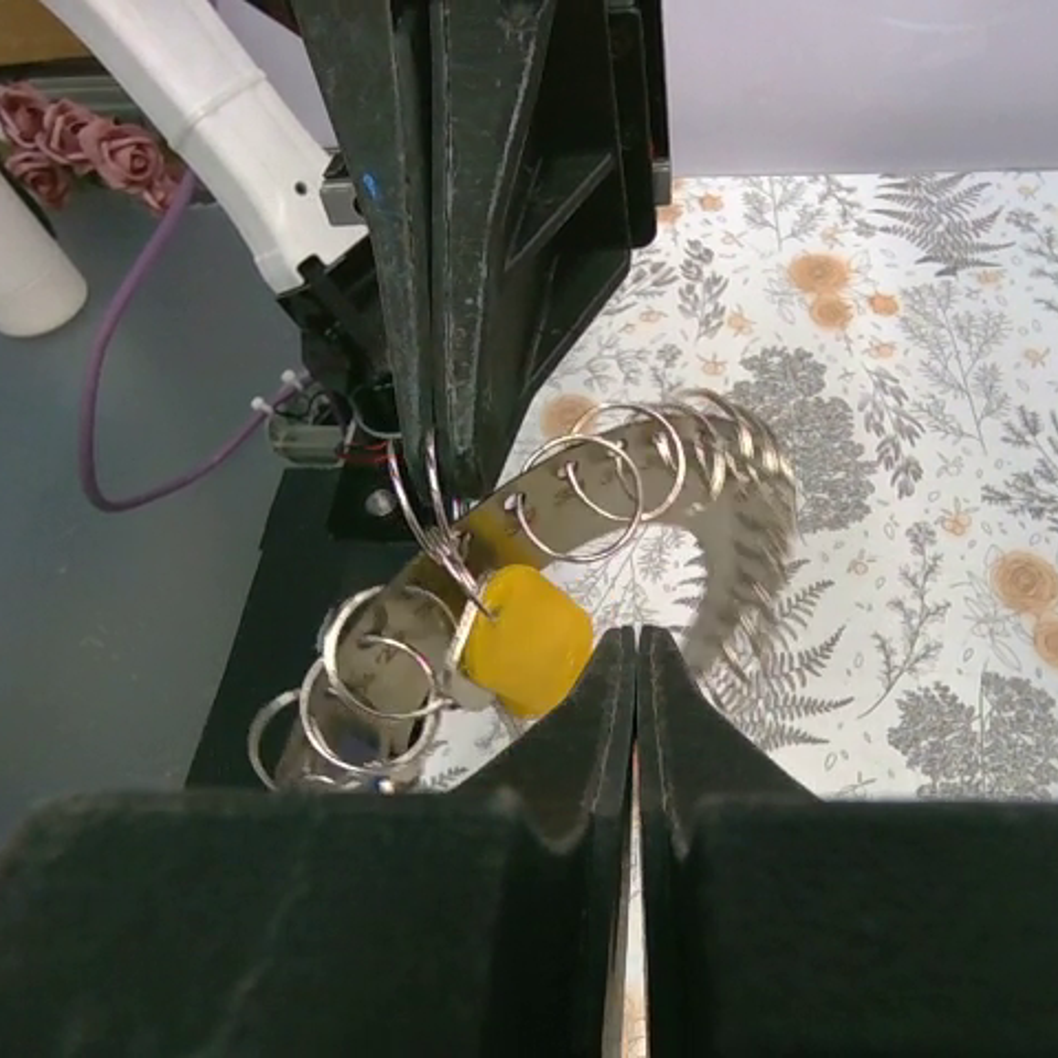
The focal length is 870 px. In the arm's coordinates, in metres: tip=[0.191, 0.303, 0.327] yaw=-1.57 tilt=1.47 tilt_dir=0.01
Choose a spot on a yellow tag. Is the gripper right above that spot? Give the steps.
Yellow tag: at (525, 655)
Going straight down, the gripper lands at: (686, 951)
Error right in the image: about -0.020 m
Error up in the image: about 0.000 m
Image right, in the arm's axes = (cos(yaw), sin(yaw)) = (cos(-1.57), sin(-1.57)) = (0.001, -1.000)
Image up, in the arm's axes = (-sin(yaw), cos(yaw)) = (1.000, 0.001)
Move = error right * image right + error up * image up = -0.020 * (0.001, -1.000) + 0.000 * (1.000, 0.001) = (0.000, 0.020) m
Goal = tip + move = (0.191, 0.303) + (0.000, 0.020) = (0.191, 0.323) m
Length of the move = sqrt(0.000^2 + 0.020^2) = 0.02000 m
Lined up (within 0.02 m)? 0.02000 >= 0.02, so no
